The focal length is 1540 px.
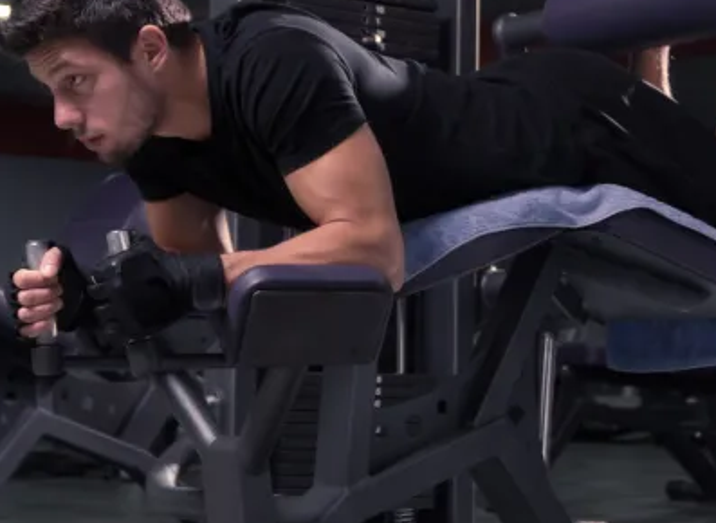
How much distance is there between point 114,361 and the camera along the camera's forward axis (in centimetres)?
195

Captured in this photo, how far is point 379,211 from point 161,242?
49 centimetres

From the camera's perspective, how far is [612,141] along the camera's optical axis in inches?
79.3

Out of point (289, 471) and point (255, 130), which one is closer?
point (255, 130)

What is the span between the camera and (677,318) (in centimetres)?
207

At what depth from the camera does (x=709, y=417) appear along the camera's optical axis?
4.77 meters

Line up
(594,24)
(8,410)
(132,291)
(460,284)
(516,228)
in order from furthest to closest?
1. (8,410)
2. (460,284)
3. (594,24)
4. (516,228)
5. (132,291)

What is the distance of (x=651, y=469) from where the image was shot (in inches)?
263

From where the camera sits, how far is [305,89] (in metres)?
1.67

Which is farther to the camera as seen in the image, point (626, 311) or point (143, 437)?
point (143, 437)

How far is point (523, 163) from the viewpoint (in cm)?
192

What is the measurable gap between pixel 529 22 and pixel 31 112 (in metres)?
11.1

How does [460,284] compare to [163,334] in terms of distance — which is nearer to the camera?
[163,334]

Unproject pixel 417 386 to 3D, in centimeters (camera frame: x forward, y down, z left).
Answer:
(251, 20, -10)

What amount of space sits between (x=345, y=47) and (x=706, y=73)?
9.56 metres

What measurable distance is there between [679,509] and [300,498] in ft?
9.94

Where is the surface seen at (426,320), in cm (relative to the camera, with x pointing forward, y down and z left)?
(263, 10, -12)

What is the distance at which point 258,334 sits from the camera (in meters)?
1.51

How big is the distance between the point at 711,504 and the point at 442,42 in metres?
2.60

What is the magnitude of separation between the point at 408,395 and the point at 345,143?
894 mm

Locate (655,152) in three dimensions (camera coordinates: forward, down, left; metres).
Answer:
(2.04, -0.14, -0.39)

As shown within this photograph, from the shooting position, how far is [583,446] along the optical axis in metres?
9.06

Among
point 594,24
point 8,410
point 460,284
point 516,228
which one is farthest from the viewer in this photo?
point 8,410
